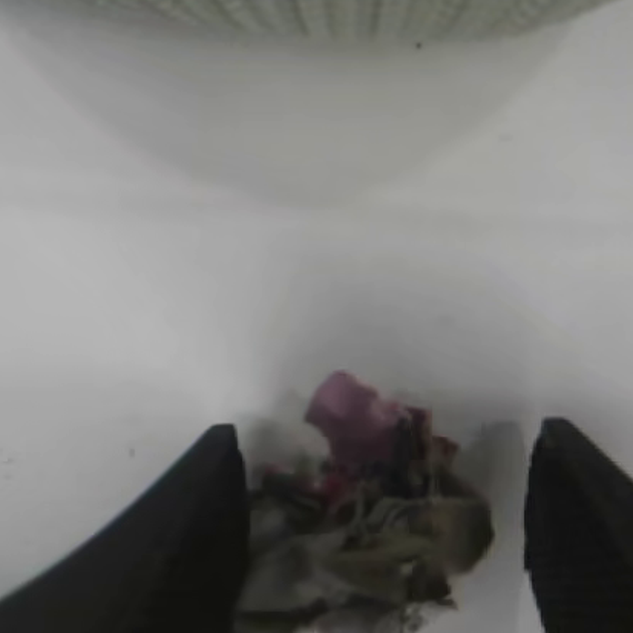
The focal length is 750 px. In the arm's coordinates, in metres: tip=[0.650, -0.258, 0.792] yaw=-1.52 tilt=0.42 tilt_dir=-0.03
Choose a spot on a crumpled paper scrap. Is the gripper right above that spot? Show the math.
Crumpled paper scrap: pixel (356, 537)
Spot straight below the gripper: (383, 441)
Gap right in the image ≈ -0.005 m
Gap up in the image ≈ -0.012 m
Image right, in the arm's axes = (cos(yaw), sin(yaw)) = (cos(-1.52), sin(-1.52)) = (0.051, -0.999)
Image up, in the arm's axes = (-sin(yaw), cos(yaw)) = (0.999, 0.051)
Move = gap right × image right + gap up × image up = -0.005 × (0.051, -0.999) + (-0.012) × (0.999, 0.051) = (-0.012, 0.004) m
New position = tip + move = (0.650, -0.258) + (-0.012, 0.004) = (0.638, -0.254) m
Length of the move = √((-0.012)² + 0.004²) = 0.013 m
Lined up (within 0.02 m)? 0.013 < 0.02, so yes
